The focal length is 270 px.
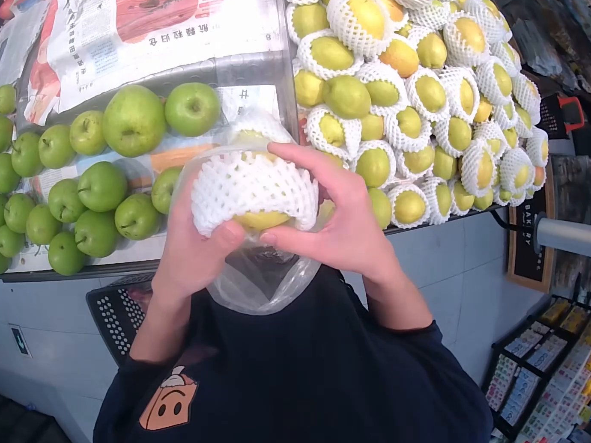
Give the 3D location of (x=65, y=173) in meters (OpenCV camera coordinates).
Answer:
(-0.402, -0.084, 0.332)

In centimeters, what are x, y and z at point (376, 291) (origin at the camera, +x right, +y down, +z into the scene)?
(9.4, 8.0, 28.7)

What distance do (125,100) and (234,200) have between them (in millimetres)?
243

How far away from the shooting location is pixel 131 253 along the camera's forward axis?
396mm

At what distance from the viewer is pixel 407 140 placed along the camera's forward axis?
1.245ft

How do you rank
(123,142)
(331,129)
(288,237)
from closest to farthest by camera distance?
1. (288,237)
2. (123,142)
3. (331,129)

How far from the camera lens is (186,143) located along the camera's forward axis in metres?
0.376

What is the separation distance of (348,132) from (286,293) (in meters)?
0.244

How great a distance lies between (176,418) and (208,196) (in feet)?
0.608

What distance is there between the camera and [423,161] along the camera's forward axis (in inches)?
16.19

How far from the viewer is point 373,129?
387 mm

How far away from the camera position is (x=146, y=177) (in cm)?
37.7

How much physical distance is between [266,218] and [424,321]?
0.912 ft

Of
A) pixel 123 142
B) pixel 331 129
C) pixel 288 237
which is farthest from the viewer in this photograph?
pixel 331 129

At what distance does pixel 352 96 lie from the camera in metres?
0.314

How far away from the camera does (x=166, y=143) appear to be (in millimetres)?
366

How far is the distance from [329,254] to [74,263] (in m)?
0.411

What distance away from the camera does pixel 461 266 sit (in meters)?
1.666

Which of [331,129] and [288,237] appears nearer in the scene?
[288,237]

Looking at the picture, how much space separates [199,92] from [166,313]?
27.8cm

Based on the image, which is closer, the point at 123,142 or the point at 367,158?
the point at 123,142

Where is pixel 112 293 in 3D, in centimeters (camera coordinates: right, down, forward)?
(-77.1, 31.8, 90.7)
